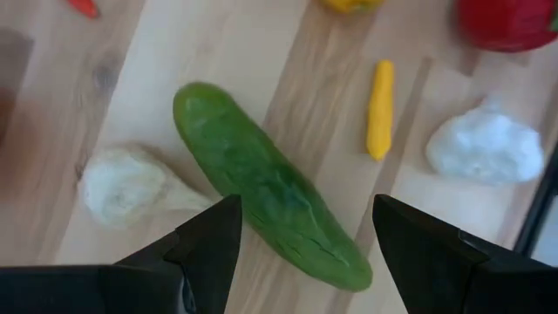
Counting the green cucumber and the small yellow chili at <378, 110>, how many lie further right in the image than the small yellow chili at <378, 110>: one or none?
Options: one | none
none
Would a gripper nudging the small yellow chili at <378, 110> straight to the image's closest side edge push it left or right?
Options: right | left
right
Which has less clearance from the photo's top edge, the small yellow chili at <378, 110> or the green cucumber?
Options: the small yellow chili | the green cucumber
the small yellow chili
